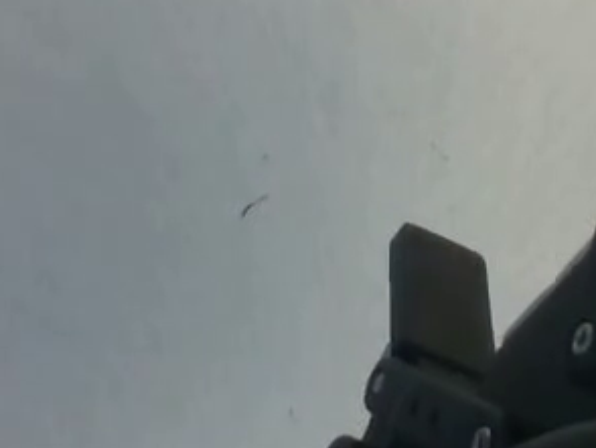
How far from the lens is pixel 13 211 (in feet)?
1.667

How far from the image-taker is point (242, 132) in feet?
1.567

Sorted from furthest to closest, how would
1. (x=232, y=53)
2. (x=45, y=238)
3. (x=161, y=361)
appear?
(x=161, y=361) → (x=45, y=238) → (x=232, y=53)

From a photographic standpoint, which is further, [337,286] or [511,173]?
[337,286]

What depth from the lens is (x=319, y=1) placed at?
17.31 inches

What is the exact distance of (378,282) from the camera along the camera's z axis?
525mm

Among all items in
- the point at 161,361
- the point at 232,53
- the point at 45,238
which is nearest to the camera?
the point at 232,53

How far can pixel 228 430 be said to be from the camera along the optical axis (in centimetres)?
58.9

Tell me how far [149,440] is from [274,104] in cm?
20.5

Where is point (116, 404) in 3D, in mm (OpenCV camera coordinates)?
(-83, 84, 579)

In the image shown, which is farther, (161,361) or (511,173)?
(161,361)

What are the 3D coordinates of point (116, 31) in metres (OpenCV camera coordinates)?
(-0.064, -0.069, 0.452)

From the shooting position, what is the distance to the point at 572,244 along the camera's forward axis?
0.506 m

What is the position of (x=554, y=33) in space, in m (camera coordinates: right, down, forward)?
(0.093, -0.069, 0.443)

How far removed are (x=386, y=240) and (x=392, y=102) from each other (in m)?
0.069

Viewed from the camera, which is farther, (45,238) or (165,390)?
(165,390)

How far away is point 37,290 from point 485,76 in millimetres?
213

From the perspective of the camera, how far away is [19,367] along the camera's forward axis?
0.566m

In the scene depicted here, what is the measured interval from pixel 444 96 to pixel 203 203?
0.355 ft

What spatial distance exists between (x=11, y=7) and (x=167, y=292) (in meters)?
0.143

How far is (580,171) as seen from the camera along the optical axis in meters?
0.483

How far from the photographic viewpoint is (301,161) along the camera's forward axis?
19.13 inches

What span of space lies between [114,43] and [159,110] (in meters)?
0.032
